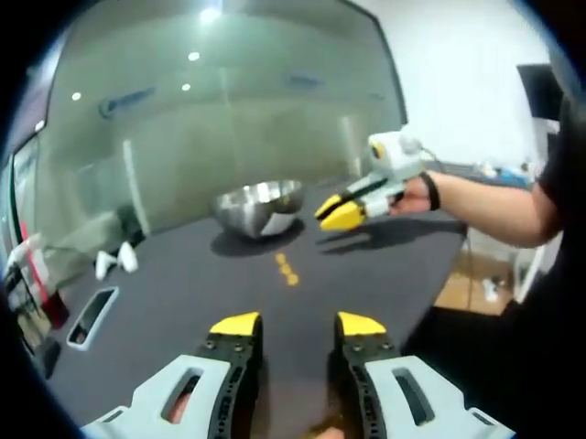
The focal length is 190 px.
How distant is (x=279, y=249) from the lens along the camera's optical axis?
1.091 ft

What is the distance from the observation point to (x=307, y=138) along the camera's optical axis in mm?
878

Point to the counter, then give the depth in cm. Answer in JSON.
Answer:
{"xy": [385, 265], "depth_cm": 23.6}

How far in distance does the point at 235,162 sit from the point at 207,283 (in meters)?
0.58

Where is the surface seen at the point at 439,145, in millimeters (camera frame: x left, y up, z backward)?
(-1103, 599, -1149)

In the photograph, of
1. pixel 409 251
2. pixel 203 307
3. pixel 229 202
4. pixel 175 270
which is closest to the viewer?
pixel 203 307

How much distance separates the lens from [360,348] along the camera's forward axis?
69 millimetres

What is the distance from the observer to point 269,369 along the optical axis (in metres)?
0.13

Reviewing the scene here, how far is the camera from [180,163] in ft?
1.99

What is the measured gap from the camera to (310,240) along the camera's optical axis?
0.34 meters

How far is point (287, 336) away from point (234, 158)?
0.71 m

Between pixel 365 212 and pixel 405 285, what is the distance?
0.380ft

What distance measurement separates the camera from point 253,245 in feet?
1.19

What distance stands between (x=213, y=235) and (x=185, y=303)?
252mm

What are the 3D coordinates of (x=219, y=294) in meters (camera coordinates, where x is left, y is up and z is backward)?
(0.106, -0.097, -0.230)

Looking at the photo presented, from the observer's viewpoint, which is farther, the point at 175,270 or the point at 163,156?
the point at 163,156

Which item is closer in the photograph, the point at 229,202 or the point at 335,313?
the point at 335,313

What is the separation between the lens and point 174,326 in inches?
6.83
